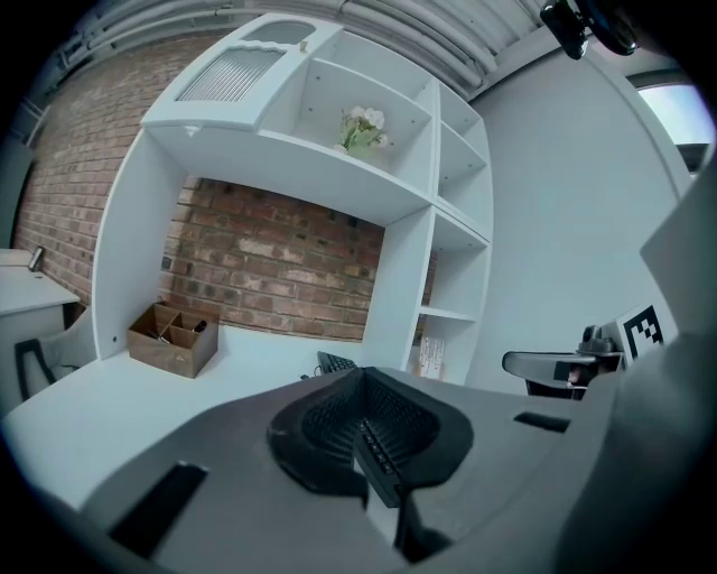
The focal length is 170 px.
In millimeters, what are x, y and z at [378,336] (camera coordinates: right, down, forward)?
(58, 154, 495)

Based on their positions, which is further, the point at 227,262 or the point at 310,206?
the point at 310,206

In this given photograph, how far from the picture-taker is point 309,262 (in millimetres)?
580

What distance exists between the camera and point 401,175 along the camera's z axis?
496mm

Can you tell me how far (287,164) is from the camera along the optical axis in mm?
319

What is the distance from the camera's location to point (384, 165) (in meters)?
0.574

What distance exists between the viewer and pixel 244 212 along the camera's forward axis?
485 millimetres

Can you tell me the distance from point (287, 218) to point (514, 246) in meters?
0.931

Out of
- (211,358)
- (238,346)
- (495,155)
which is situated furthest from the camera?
(495,155)

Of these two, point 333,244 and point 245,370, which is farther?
point 333,244

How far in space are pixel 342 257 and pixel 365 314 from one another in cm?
24.5

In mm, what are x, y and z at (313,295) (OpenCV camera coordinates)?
(-162, 35, 592)

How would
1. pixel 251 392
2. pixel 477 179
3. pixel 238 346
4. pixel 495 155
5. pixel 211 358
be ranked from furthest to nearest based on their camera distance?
1. pixel 495 155
2. pixel 477 179
3. pixel 238 346
4. pixel 211 358
5. pixel 251 392

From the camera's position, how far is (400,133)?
0.475 metres

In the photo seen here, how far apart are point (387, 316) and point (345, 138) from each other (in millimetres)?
535

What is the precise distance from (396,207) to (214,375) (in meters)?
0.636

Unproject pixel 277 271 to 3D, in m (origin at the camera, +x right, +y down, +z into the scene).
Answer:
(-0.276, -0.047, 0.542)

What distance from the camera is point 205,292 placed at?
456 millimetres

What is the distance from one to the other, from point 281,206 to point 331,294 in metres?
0.359

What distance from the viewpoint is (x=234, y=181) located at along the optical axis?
0.397 m

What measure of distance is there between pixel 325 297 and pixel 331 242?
20.2cm

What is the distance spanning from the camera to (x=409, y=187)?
0.348 metres

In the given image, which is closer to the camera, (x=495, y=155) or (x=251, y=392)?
(x=251, y=392)
